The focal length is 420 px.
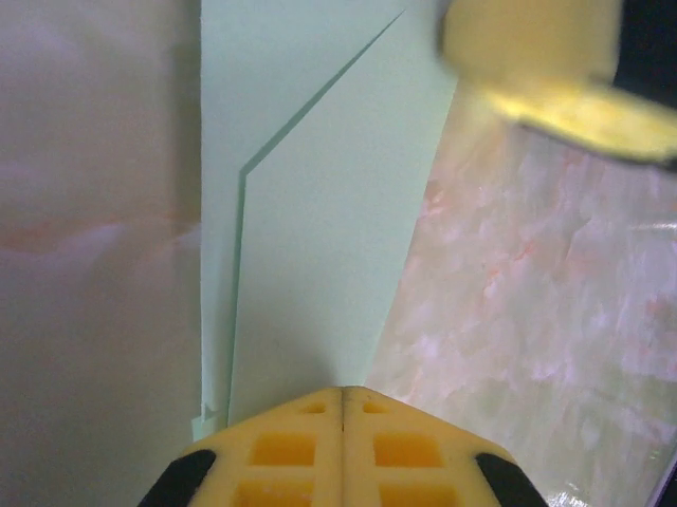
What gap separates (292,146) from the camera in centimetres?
8.1

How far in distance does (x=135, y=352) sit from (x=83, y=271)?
1.6 cm

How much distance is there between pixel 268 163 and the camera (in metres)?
0.078

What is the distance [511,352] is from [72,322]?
0.435 feet

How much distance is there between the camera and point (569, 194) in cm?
16.2

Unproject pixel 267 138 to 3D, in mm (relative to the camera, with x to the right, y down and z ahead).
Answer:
(-13, -21, 78)

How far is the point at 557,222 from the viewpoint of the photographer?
158 millimetres

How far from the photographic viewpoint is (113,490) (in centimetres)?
6.7

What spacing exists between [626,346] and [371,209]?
0.206 metres

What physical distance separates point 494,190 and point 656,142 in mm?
42

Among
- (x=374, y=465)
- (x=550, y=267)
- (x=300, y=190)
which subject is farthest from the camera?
(x=550, y=267)

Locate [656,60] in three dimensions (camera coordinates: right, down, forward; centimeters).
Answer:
(6.0, -3.6, 7.7)

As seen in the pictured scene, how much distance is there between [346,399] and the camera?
83mm

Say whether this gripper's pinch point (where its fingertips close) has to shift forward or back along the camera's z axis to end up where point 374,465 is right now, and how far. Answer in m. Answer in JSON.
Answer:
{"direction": "back", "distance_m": 0.034}

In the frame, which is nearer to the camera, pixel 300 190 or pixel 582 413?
pixel 300 190

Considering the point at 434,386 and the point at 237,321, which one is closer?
the point at 237,321

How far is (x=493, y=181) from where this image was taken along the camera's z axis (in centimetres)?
12.8

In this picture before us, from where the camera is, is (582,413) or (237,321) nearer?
(237,321)

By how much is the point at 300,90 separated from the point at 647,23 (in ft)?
0.216

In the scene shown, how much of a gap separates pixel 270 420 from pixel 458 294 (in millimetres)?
70

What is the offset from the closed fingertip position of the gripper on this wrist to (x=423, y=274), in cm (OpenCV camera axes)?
(2.2, -2.4, 1.6)

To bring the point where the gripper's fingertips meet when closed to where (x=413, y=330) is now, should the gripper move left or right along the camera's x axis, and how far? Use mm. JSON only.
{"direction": "right", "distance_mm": 19}

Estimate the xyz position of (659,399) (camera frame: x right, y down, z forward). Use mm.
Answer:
(216, 99, 276)

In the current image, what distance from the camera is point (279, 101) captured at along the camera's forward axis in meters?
0.078

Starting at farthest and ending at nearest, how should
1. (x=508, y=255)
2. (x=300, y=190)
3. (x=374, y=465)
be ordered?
1. (x=508, y=255)
2. (x=300, y=190)
3. (x=374, y=465)

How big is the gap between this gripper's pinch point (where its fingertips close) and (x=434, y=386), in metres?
0.036

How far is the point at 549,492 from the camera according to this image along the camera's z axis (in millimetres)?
177
